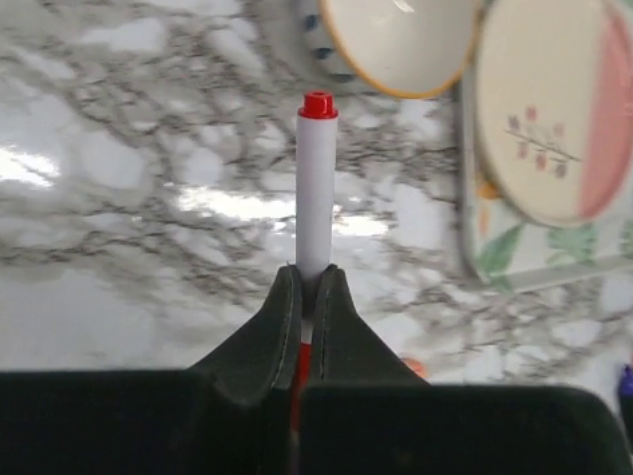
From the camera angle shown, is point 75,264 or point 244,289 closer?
point 75,264

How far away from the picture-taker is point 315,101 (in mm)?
121

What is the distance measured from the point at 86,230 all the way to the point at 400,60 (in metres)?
0.200

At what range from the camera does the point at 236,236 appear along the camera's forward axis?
293mm

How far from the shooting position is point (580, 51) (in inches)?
16.47

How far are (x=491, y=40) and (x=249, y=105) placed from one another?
0.193 m

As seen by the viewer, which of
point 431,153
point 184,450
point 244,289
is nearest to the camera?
point 184,450

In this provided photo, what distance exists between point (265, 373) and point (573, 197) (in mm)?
416

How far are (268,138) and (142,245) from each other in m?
0.091

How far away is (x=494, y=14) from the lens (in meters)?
0.365

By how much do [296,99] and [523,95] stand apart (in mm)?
191

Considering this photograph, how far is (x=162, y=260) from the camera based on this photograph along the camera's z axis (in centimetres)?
27.3

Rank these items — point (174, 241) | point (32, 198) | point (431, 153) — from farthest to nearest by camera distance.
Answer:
point (431, 153), point (174, 241), point (32, 198)

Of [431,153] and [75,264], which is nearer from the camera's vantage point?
[75,264]

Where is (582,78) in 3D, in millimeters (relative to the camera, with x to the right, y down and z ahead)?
(224, -134, 423)

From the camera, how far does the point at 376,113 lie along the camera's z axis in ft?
1.103

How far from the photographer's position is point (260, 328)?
98 millimetres

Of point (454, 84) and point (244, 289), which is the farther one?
point (454, 84)

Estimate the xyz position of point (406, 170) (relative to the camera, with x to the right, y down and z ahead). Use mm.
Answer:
(61, -45, 351)

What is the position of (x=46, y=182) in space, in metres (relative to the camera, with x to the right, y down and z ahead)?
(-0.124, -0.025, 0.244)

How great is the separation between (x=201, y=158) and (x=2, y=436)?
256mm

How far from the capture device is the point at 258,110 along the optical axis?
29.5 centimetres

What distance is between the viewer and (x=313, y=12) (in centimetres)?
26.0
